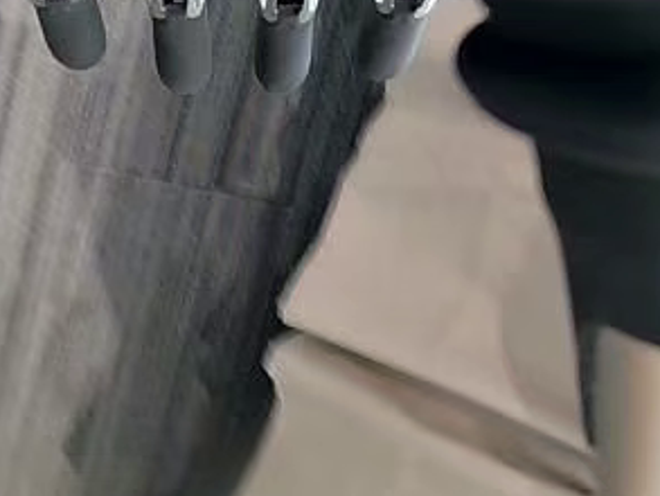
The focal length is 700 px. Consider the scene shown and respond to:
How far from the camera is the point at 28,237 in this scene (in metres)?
0.61

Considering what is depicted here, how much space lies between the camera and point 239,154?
73.2cm

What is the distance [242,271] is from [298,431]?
25.1 cm

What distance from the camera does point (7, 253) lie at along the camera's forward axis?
1.987 feet

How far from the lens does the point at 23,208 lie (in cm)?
60.1

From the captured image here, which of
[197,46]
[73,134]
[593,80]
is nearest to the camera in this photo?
[593,80]

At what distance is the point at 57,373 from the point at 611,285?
0.68 meters

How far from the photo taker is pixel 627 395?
73 millimetres

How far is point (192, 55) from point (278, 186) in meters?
0.60

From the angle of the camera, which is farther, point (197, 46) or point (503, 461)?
point (503, 461)

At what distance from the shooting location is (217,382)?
2.612 ft

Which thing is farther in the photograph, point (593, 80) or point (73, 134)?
point (73, 134)

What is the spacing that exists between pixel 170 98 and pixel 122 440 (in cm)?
36.6

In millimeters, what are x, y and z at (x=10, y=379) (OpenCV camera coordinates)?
(-304, 126, 644)

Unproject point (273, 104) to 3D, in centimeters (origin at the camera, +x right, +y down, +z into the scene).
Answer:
(-6.1, -15.3, 74.2)

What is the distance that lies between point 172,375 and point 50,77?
34.4 cm

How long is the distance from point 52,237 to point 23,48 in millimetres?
175

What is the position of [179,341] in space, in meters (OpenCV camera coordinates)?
(-0.163, 0.101, 0.748)

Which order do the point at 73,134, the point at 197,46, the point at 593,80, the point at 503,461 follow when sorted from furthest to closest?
1. the point at 73,134
2. the point at 503,461
3. the point at 197,46
4. the point at 593,80

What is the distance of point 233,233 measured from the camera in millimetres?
753

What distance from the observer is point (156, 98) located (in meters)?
0.66

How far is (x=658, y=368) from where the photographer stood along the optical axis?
0.07 metres
